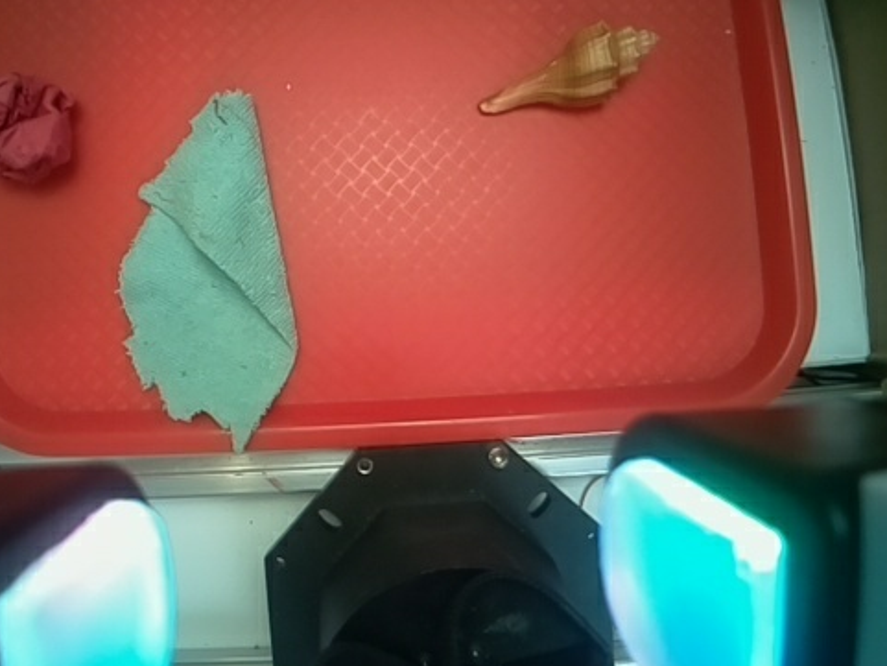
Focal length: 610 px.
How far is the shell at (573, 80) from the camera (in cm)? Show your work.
Actual size ≈ 2.8 cm
Edge pixels: (557, 58), (592, 106)
Size in pixels = √((592 − 557)² + (106 − 58)²) = 59 px
Depth = focal length × actual size ÷ size in pixels = 610 × 2.8 ÷ 59 = 28.9 cm
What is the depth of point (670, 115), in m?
0.301
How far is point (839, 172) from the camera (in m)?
0.307
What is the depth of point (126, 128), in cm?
29.4
